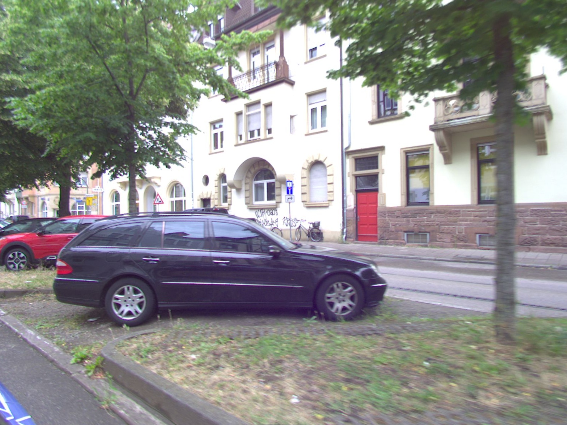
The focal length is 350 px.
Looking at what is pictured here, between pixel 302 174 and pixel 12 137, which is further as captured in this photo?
pixel 302 174

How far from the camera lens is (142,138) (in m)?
7.00

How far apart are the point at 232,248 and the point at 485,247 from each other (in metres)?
11.4

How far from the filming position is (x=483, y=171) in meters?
13.4

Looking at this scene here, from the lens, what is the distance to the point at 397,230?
14.9m

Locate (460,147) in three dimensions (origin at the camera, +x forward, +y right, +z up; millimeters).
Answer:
(13527, 6677, 2378)

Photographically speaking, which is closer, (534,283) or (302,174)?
(534,283)

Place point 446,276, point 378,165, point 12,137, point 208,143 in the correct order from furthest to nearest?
1. point 208,143
2. point 378,165
3. point 12,137
4. point 446,276

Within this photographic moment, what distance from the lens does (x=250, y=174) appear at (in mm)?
20776

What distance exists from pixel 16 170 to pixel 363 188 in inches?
596

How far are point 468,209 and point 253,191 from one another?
11.7 meters

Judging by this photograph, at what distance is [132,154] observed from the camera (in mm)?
7317

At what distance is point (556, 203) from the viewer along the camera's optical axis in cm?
1160

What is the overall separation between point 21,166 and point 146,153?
8.88m

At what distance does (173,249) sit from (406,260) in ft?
28.5

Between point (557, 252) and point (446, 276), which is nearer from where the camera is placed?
point (446, 276)

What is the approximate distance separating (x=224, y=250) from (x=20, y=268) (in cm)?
738

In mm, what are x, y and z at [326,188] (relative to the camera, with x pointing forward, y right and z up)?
(17663, 2116, 1147)

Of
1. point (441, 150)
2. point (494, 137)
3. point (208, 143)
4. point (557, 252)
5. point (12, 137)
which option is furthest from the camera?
point (208, 143)

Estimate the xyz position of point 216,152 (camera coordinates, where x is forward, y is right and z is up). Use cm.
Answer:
(2265, -430, 378)

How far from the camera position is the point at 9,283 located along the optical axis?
689 cm

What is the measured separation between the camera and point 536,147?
12030 mm

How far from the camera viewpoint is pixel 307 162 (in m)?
18.1
